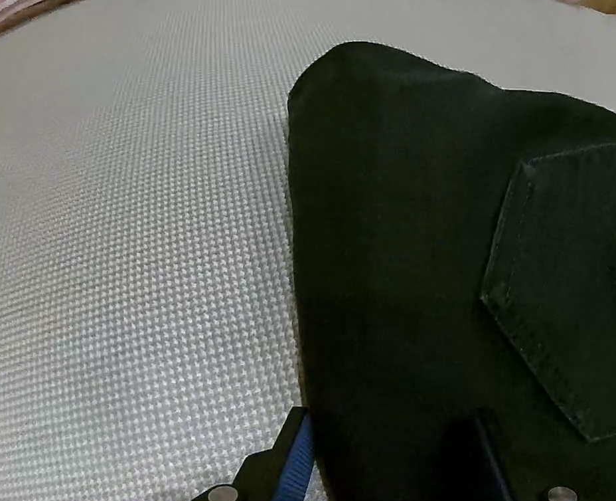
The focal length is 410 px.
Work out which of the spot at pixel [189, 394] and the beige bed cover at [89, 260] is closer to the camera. the spot at pixel [189, 394]
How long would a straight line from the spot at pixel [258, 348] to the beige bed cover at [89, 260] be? approximately 87 millimeters
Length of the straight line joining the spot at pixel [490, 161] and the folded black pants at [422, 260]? approximately 53 millimeters
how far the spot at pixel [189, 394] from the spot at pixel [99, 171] approximately 128 millimeters
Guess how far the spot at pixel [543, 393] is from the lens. approximately 115 millimeters
